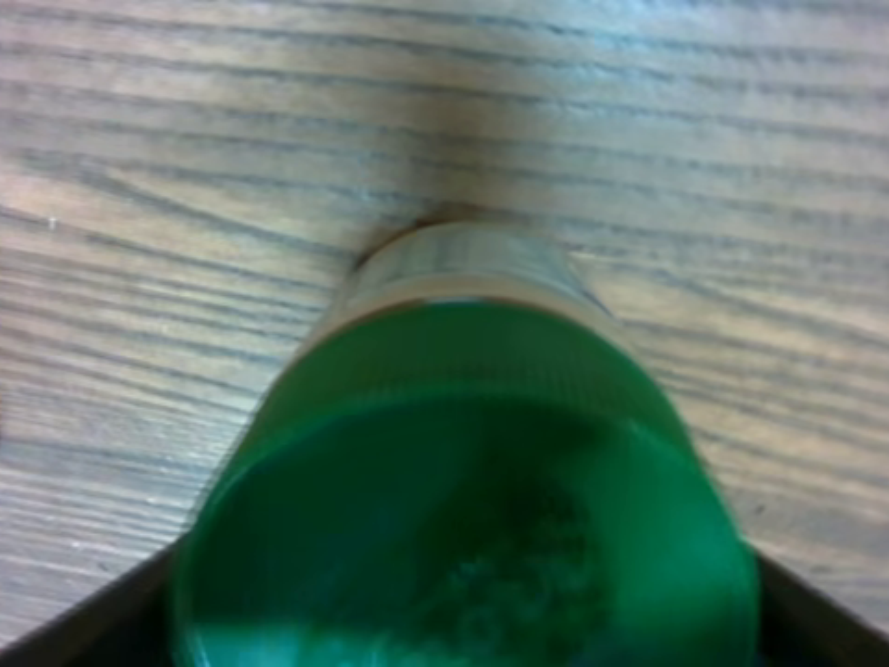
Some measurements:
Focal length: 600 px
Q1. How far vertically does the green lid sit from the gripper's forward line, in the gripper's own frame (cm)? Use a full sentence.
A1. The up/down move of the end effector in its own frame that lines it up with the green lid is 2.9 cm up.

